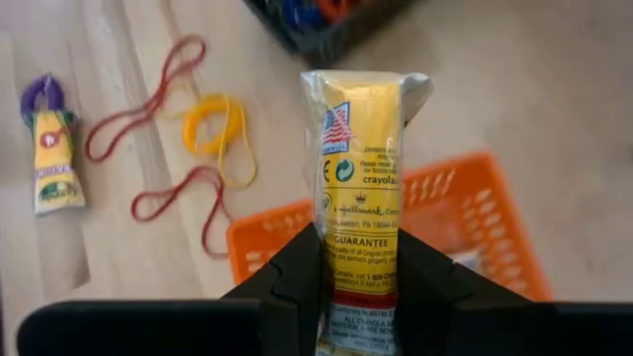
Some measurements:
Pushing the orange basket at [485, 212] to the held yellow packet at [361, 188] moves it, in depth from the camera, closer
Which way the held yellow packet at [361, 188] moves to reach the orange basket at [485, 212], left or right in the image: right.
